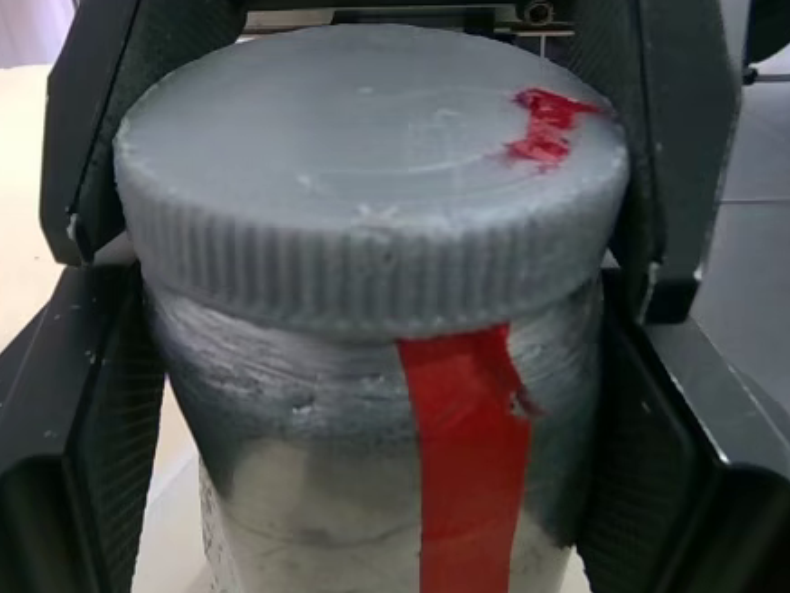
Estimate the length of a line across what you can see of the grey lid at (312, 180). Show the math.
Physical size ≈ 4.4 cm
Endpoints: (118, 180), (624, 180)
Size in the image = 624 − 118 = 506 px
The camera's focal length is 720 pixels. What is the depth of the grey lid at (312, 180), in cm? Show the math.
Depth = focal length × physical size / size in the image = 720 × 4.4 / 506 = 6.3 cm
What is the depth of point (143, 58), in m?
0.08
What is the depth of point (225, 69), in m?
0.08
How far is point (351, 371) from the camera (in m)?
0.06
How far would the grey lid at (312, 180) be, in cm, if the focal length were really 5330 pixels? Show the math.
Depth = focal length × physical size / size in the image = 5330 × 4.4 / 506 = 46.3 cm
